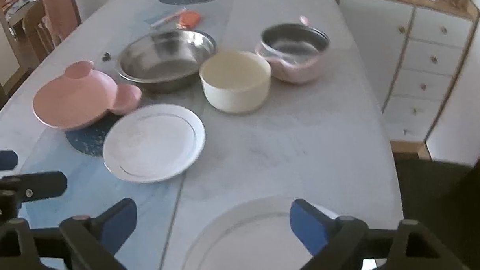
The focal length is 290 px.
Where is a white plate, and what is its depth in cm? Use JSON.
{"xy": [154, 142], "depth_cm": 43.5}
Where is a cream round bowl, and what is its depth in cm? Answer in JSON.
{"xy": [235, 78], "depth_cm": 49.1}
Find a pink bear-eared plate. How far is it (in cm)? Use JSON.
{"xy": [77, 98], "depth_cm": 51.8}
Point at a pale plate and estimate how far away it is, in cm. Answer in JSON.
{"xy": [250, 245], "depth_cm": 29.4}
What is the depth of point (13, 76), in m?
1.997
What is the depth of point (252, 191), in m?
0.365
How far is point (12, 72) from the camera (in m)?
1.992
